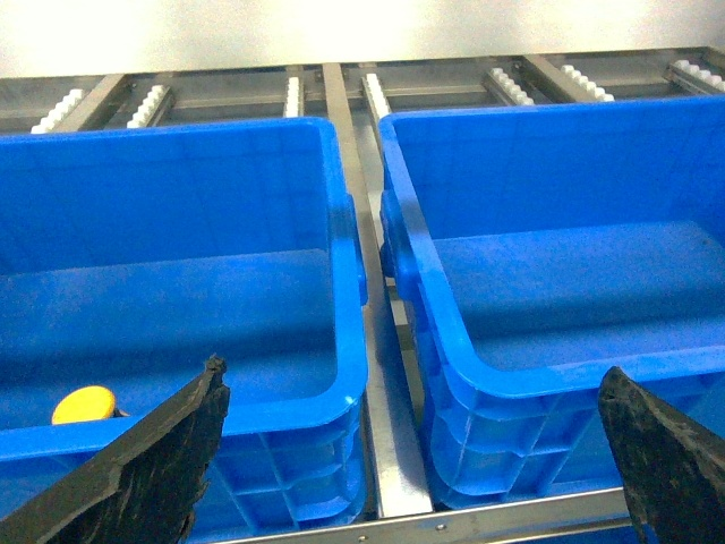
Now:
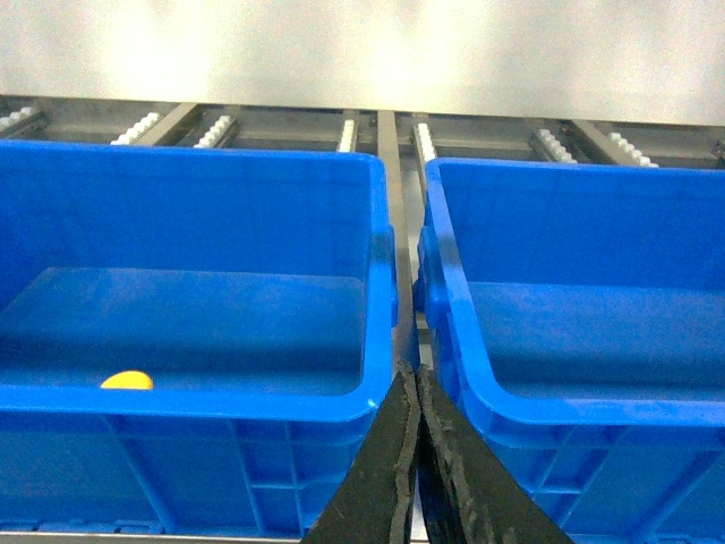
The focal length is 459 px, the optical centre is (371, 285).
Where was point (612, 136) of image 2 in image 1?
[565, 69]
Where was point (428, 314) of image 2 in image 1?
[399, 286]
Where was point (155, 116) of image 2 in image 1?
[79, 92]
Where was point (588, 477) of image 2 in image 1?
[576, 434]
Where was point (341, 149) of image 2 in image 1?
[288, 110]
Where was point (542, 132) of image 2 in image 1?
[494, 71]
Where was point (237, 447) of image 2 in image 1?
[212, 461]
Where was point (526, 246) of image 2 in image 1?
[490, 197]
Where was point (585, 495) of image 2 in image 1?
[574, 450]
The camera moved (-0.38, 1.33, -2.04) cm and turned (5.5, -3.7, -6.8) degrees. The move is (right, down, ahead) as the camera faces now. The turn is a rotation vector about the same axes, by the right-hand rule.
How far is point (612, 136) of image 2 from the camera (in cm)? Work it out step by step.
In image 1: (565, 69)
Lens distortion: small
Corrected for the turn = (565, 69) rotated by (-5.5, 3.7, 6.8) degrees = (615, 140)
Parallax in y = 140 − 136 = 4 px, too small to triangulate
Depth ≈ 98.9 cm
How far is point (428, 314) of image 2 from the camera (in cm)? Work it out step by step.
In image 1: (399, 286)
Lens distortion: small
Corrected for the turn = (399, 286) rotated by (-5.5, 3.7, 6.8) degrees = (426, 335)
Parallax in y = 335 − 314 = 21 px
Pixels from centre = 335 − 285 = 50 px
Depth = (focal length × move down − pixels from centre × move ahead) ÷ parallax = (459 × 1.33 − 50 × (-2.04)) ÷ 21 = (610.47 − (-102)) ÷ 21 = 712.47 ÷ 21 = 33.9 cm
